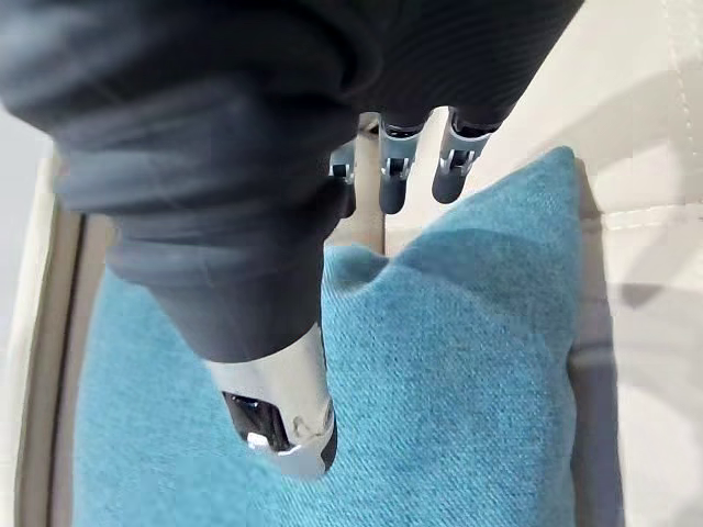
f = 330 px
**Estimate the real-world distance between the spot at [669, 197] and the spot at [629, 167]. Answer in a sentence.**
The spot at [669, 197] and the spot at [629, 167] sit about 0.9 in from each other.

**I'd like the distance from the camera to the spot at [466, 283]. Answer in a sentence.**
The picture puts the spot at [466, 283] at a depth of 6.4 in.

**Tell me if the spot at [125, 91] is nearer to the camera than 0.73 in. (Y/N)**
N

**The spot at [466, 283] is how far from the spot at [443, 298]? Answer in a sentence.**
The Euclidean distance from the spot at [443, 298] to the spot at [466, 283] measures 0.5 in.

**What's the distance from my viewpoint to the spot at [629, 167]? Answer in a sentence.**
From where the picture was taken, the spot at [629, 167] is about 6.0 in away.

